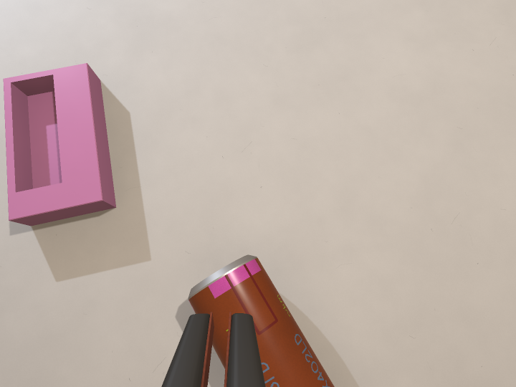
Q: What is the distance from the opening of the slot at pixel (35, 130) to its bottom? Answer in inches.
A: 0.8
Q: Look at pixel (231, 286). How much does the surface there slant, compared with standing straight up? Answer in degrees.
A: 83
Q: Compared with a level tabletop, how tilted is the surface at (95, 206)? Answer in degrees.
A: 90
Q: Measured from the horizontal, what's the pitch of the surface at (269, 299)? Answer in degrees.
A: 48
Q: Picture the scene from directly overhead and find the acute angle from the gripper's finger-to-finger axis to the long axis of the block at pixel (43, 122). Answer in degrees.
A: 77
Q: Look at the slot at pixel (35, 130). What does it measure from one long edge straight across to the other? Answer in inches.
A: 1.3
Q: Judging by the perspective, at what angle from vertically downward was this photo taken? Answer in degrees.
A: 15
